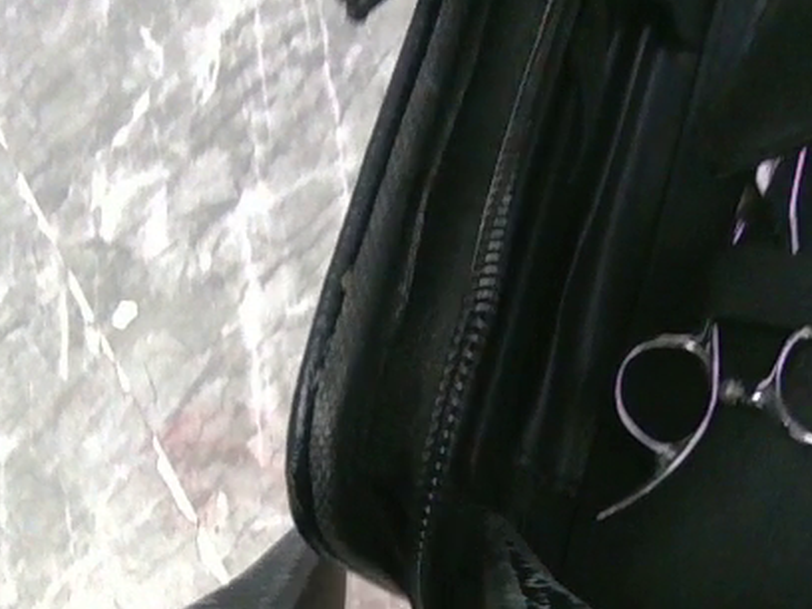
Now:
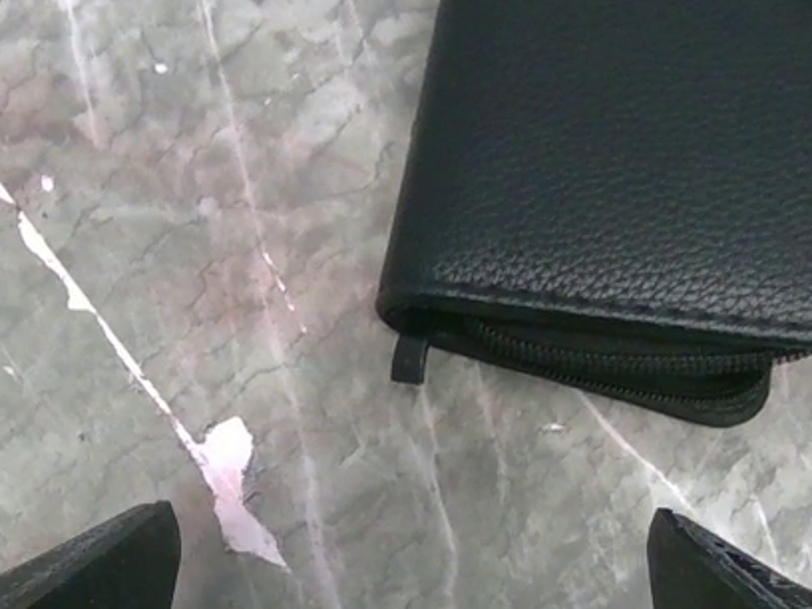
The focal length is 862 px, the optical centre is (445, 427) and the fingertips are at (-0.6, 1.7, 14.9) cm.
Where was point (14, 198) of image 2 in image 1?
[197, 515]
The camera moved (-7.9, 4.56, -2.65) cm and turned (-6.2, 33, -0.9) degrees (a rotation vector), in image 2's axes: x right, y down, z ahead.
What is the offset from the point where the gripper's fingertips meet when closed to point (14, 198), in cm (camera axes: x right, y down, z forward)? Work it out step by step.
Same point in image 1: (197, 515)
Lens distortion: small
Without the rotation = (197, 515) rotated by (6.2, -33, 0.9) degrees = (-545, 426)
Disparity in x = -545 − 14 = -559 px
Pixels from centre = -545 − 445 = -990 px
Depth = (focal length × move right − pixels from centre × move ahead) ÷ disparity = (862 × (-7.9) − (-990) × (-2.65)) ÷ (-559) = (-6809.8 − 2623.5) ÷ (-559) = -9433.3 ÷ (-559) = 16.9 cm
Right of the camera = (x − centre x) × depth ÷ focal length = (14 − 445) × 16.9 ÷ 862 = -8.4 cm
Down from the camera = (y − centre y) × depth ÷ focal length = (198 − 427) × 16.9 ÷ 862 = -4.5 cm
Offset = (right, down, depth) − fingertips = (-8.4, -4.5, 16.9) − (-0.6, 1.7, 14.9) = (-7.8, -6.2, 2.0) cm
Is that point where the fingertips would close? no
